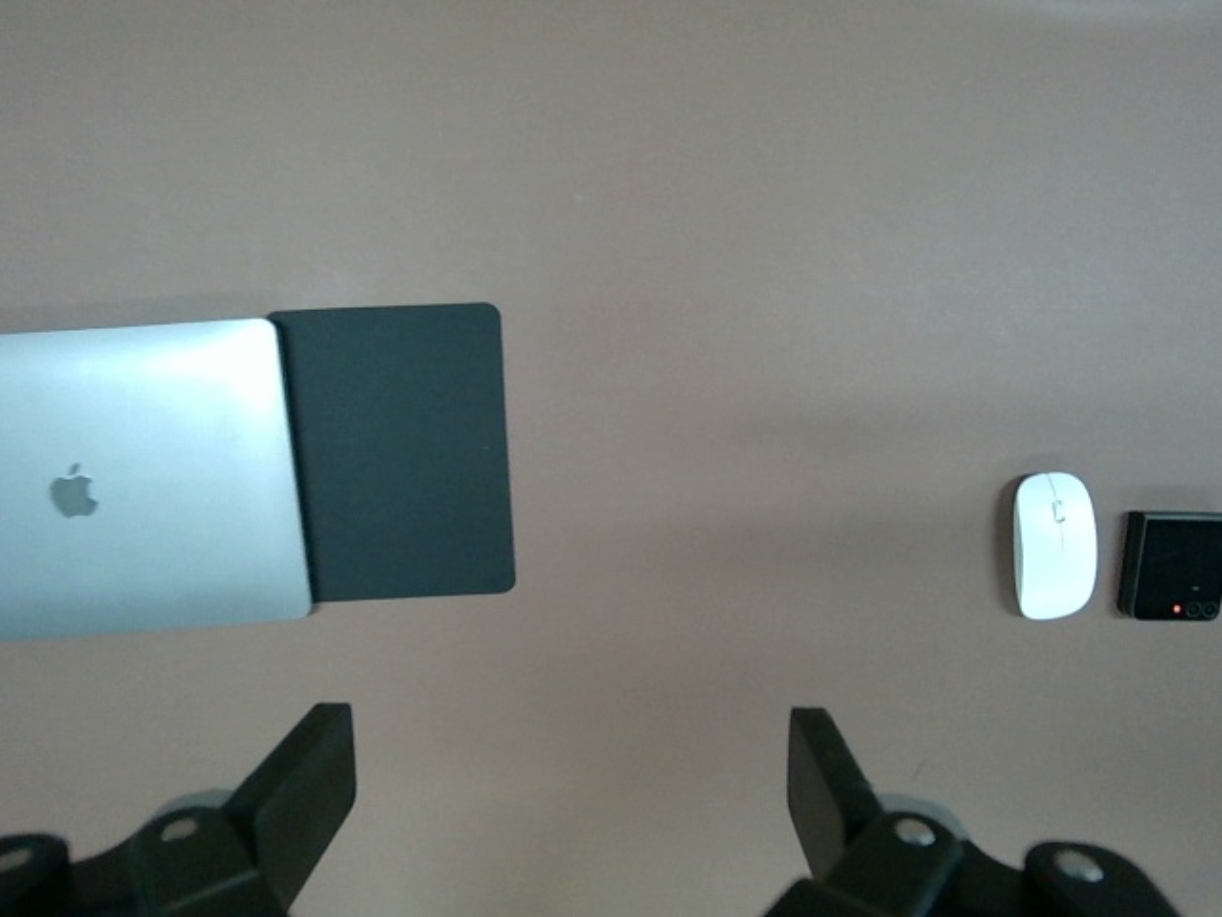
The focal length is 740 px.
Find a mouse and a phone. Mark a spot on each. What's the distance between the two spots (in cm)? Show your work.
Mouse: at (1054, 543), depth ≈ 53.5 cm
Phone: at (1169, 566), depth ≈ 55.7 cm
Difference across the image ≈ 10.3 cm
Depth difference = 55.7 - 53.5 = 2.2 cm
Distance = √(difference across the image² + depth difference²) = √(10.3² + 2.2²) = 10.5 cm
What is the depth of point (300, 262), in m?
0.501
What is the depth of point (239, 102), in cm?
48.5
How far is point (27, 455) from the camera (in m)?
0.501
